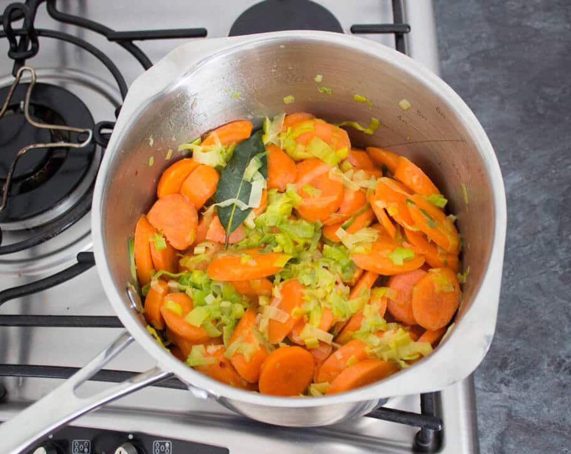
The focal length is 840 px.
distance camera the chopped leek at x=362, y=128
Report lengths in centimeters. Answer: Roughly 48.5 centimeters
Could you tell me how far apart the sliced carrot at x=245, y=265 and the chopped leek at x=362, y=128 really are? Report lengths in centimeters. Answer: Roughly 11.1 centimeters
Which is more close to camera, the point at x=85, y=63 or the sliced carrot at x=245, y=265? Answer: The sliced carrot at x=245, y=265
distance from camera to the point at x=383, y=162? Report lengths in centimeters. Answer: Roughly 48.2 centimeters
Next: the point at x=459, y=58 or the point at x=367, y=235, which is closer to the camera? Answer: The point at x=367, y=235
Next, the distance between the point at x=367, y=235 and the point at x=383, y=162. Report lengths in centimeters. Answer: Roughly 5.2 centimeters
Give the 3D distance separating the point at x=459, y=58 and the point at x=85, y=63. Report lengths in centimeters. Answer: Roughly 27.9 centimeters
